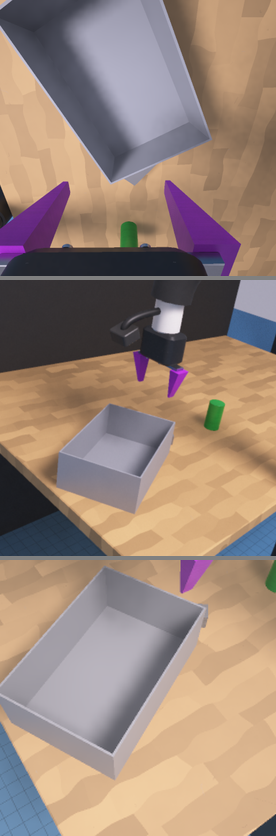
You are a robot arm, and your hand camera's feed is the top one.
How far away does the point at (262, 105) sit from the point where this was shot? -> ~29.8 centimetres
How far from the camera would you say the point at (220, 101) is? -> ~28.9 centimetres
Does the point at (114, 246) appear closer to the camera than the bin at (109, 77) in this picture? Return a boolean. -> false
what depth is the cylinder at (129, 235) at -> ~35.5 centimetres
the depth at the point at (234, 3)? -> ~23.5 centimetres
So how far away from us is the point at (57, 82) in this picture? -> ~22.3 centimetres
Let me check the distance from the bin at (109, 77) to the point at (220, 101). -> ~19.3 centimetres
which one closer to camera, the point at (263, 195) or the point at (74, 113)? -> the point at (74, 113)
